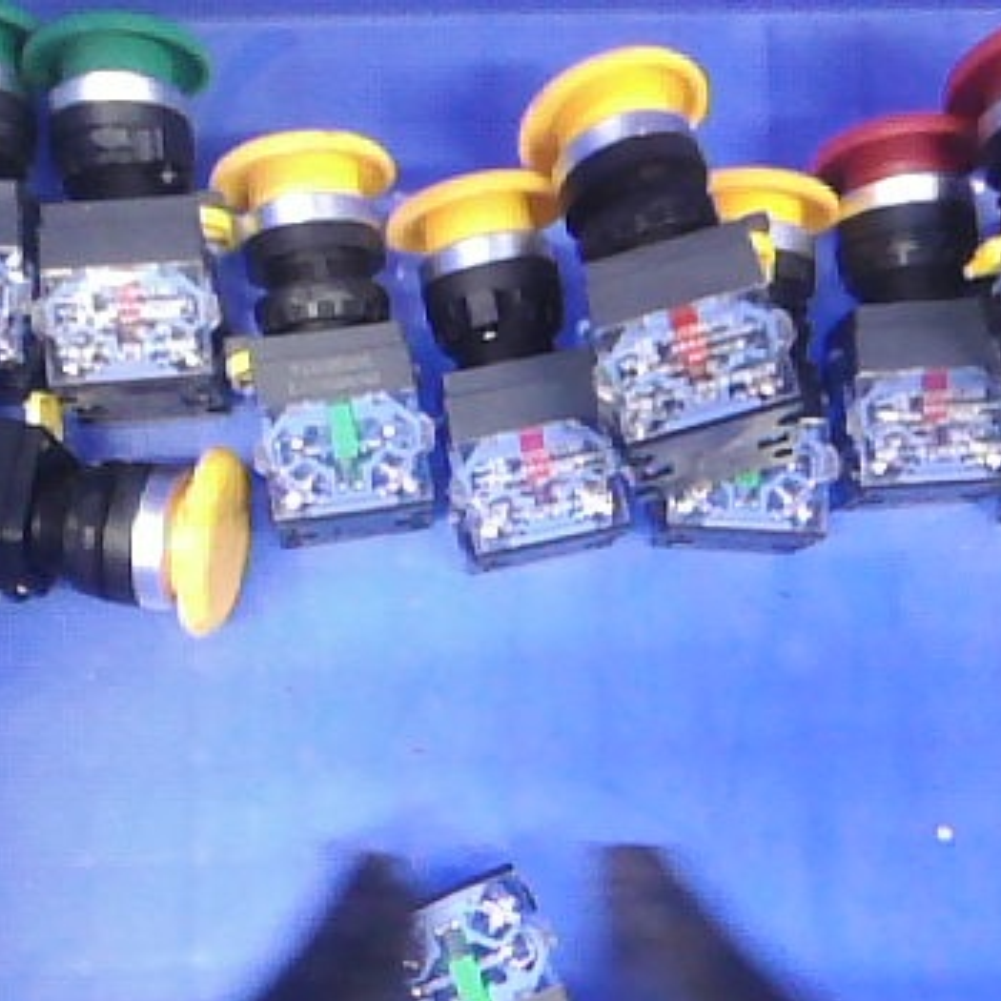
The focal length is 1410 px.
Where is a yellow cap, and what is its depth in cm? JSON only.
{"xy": [616, 84], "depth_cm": 27.0}
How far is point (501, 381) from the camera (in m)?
0.282
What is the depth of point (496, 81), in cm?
32.2
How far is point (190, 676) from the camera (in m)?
0.296
